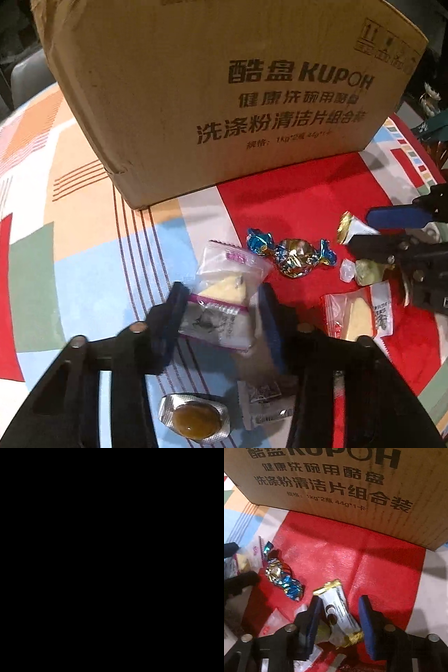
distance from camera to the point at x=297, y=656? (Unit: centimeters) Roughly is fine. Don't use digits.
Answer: six centimetres
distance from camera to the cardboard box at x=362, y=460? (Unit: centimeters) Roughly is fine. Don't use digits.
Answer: seven centimetres
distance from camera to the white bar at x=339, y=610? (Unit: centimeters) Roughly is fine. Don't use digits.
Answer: twelve centimetres
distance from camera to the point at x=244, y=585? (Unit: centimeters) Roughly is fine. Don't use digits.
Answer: twelve centimetres
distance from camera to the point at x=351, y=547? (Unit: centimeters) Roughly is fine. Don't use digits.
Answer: fourteen centimetres
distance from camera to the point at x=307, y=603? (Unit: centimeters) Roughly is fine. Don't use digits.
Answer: thirteen centimetres
